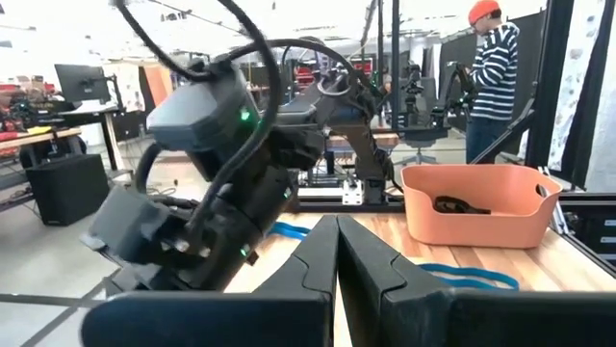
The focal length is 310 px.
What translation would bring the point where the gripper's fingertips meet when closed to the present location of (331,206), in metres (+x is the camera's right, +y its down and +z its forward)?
(0.045, 0.059, 0.693)

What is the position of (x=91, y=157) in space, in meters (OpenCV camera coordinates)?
(-2.314, -0.199, 3.280)

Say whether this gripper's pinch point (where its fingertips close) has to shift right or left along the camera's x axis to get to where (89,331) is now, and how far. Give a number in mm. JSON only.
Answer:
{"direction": "left", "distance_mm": 36}

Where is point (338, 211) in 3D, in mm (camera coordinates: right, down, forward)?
(72, 90, 801)

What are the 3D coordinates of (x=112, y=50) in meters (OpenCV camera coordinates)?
(-3.171, -2.012, 4.948)

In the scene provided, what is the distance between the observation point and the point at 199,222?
7.69 inches

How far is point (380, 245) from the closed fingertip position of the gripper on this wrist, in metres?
0.030

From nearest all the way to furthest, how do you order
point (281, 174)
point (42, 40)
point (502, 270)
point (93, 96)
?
point (281, 174)
point (502, 270)
point (93, 96)
point (42, 40)

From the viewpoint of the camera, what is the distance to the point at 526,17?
10.380 feet

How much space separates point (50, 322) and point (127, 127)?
3738 mm

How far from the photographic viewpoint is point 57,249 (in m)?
2.612

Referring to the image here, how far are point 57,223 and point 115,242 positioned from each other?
3770 mm

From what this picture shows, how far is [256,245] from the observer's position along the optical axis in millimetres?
248

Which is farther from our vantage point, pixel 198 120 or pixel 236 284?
pixel 236 284

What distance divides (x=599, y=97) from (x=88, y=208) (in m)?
4.758

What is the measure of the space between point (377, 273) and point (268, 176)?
194 mm

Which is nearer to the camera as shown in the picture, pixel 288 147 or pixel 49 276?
pixel 288 147

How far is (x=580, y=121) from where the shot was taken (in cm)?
257.6

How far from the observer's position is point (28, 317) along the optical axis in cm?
181.4

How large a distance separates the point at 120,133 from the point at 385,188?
16.852ft

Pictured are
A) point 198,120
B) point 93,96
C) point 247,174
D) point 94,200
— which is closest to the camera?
point 198,120

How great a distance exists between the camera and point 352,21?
4.762 metres

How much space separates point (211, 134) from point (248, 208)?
0.224 feet

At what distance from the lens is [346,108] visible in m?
0.499

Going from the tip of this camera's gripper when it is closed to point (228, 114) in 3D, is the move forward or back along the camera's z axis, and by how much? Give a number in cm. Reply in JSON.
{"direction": "forward", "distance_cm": 8.9}

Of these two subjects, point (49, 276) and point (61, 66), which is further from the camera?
point (61, 66)

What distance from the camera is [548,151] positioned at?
68.8 centimetres
